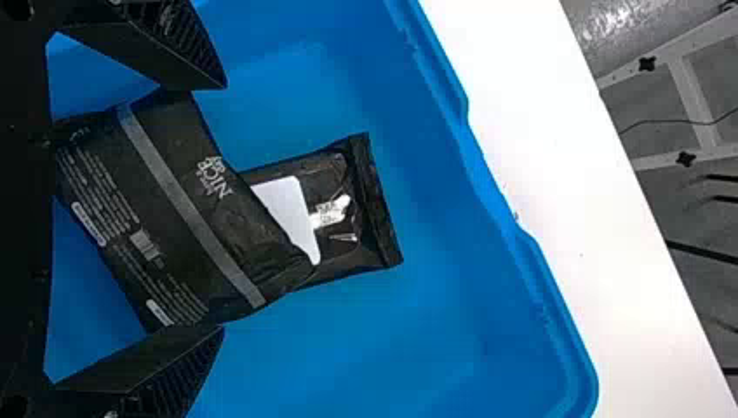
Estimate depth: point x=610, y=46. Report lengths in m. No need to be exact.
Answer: The camera is 1.43 m from point x=610, y=46.
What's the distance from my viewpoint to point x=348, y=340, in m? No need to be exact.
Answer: I'd say 0.26 m.
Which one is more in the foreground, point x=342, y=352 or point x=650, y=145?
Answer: The closer one is point x=342, y=352.
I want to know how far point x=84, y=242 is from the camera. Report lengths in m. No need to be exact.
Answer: Its depth is about 0.21 m.
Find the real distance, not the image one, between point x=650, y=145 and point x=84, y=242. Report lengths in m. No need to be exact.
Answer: About 1.76 m, straight-line.
